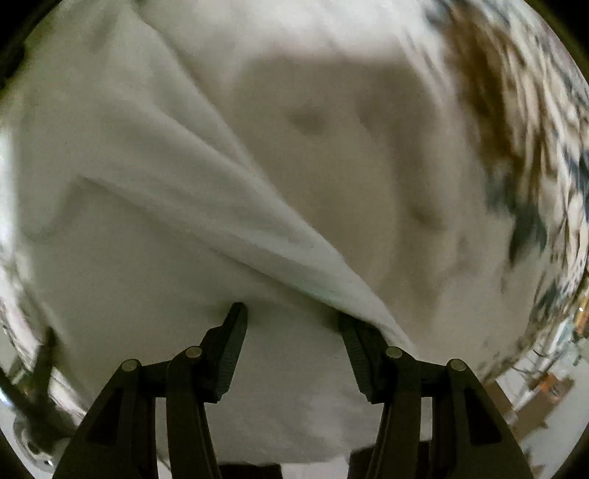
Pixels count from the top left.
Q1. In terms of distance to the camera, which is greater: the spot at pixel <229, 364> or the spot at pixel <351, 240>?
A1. the spot at pixel <351, 240>

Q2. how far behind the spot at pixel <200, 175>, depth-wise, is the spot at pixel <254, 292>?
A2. 2.0 cm

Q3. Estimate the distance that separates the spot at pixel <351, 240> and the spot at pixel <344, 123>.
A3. 6.3 cm

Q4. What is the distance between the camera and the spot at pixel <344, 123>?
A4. 10.5 cm

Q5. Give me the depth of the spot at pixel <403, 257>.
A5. 11.8 cm

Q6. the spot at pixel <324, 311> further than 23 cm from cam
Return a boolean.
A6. false

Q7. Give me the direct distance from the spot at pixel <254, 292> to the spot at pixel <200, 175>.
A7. 6.4 cm

